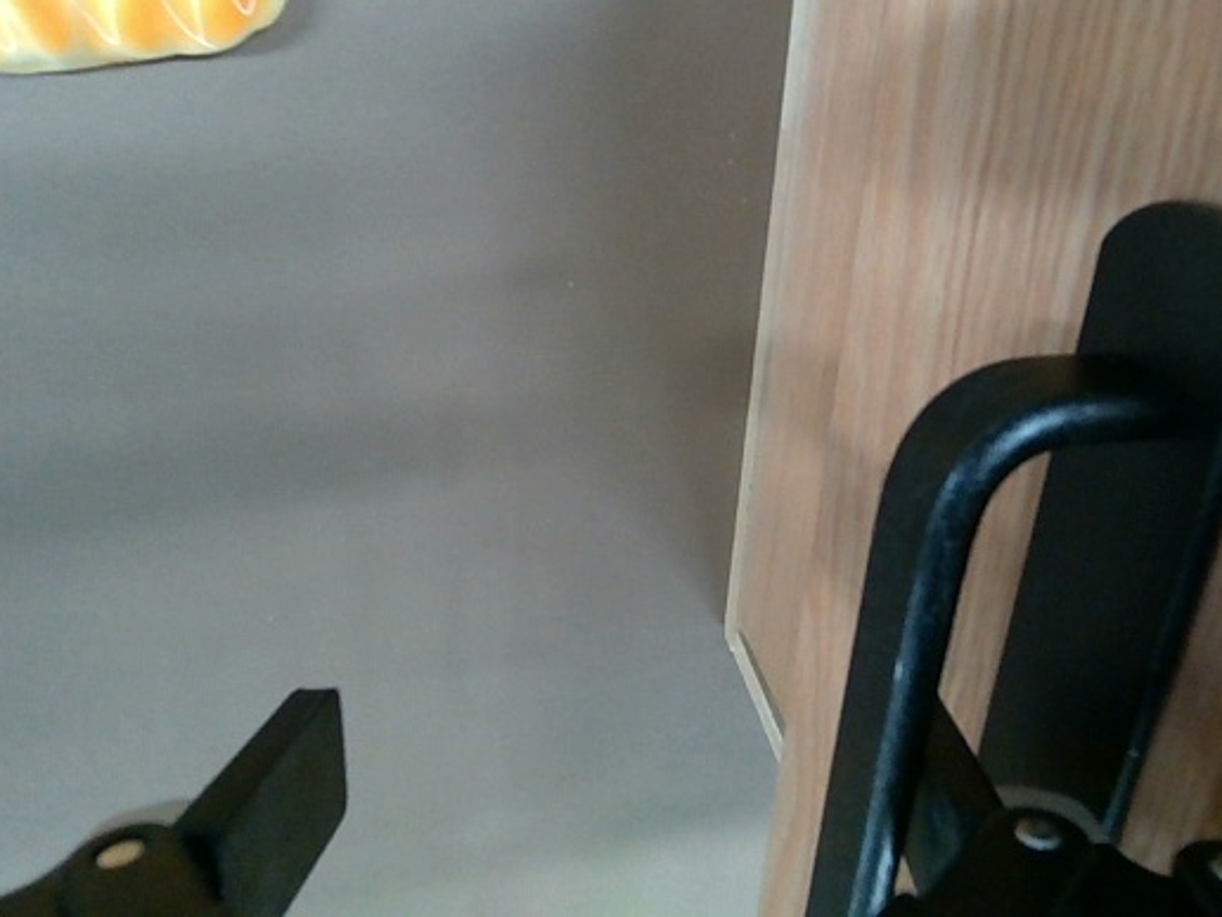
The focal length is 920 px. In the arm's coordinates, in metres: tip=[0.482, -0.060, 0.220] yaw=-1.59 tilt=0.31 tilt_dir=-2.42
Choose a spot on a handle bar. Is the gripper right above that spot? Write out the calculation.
Handle bar: at (927, 586)
Going straight down, the gripper lands at: (520, 287)
Offset right in the picture ≈ 0.037 m
Offset up in the picture ≈ 0.038 m (measured in the arm's xy plane; from this camera angle, the point appears below the landing spot)
Picture right, in the arm's axes = (cos(yaw), sin(yaw)) = (cos(-1.59), sin(-1.59)) = (-0.019, -1.000)
Picture up, in the arm's axes = (-sin(yaw), cos(yaw)) = (1.000, -0.019)
Move = offset right * picture right + offset up * picture up = 0.037 * (-0.019, -1.000) + 0.038 * (1.000, -0.019) = (0.037, -0.038) m
New position = tip + move = (0.482, -0.060) + (0.037, -0.038) = (0.519, -0.098) m
Distance to move = sqrt(0.037^2 + (-0.038)^2) = 0.053 m
Lined up (within 0.02 m)? 0.053 >= 0.02, so no
